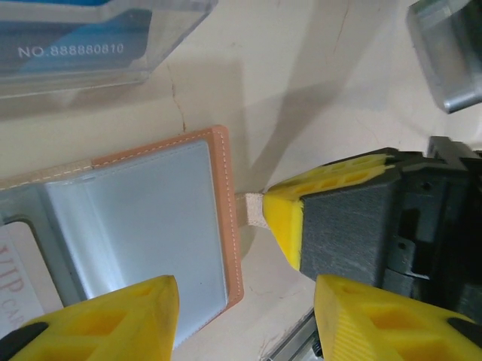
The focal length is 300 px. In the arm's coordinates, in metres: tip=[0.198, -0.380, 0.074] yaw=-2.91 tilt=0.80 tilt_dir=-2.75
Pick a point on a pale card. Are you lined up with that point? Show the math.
Pale card: pixel (11, 279)
Where the gripper would land if lowered vertically: (167, 239)
Error right in the image ≈ -0.053 m
Error up in the image ≈ 0.008 m (measured in the arm's xy plane; from this camera angle, the point appears below the landing spot)
Image right, in the arm's axes = (cos(yaw), sin(yaw)) = (cos(-2.91), sin(-2.91)) = (-0.973, -0.230)
Image up, in the arm's axes = (-sin(yaw), cos(yaw)) = (0.230, -0.973)
Move = error right × image right + error up × image up = -0.053 × (-0.973, -0.230) + 0.008 × (0.230, -0.973) = (0.053, 0.004) m
Goal = tip + move = (0.198, -0.380) + (0.053, 0.004) = (0.251, -0.376) m
Distance to move = √(0.053² + 0.004²) = 0.053 m
Lined up (within 0.02 m)? 0.053 ≥ 0.02, so no
